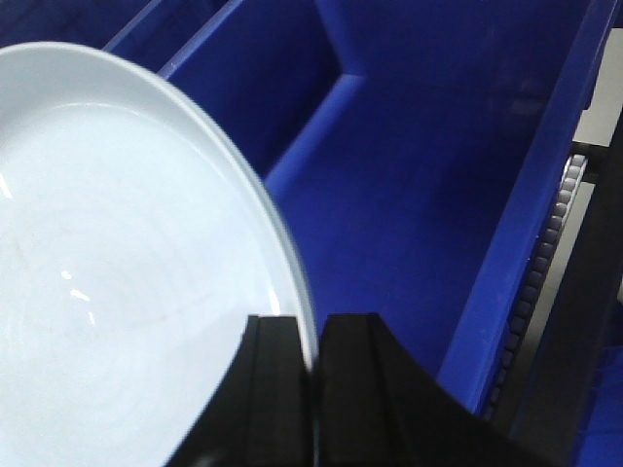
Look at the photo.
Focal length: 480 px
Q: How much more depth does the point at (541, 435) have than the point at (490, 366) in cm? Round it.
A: approximately 10 cm
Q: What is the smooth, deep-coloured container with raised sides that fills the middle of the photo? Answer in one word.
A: bin
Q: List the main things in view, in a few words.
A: round white dish or lid, blue bin, black gripper fingers, ribbed grey strip
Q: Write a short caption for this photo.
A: A gripper's view of a round white object held over a blue bin.
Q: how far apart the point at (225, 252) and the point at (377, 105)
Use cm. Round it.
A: approximately 51 cm
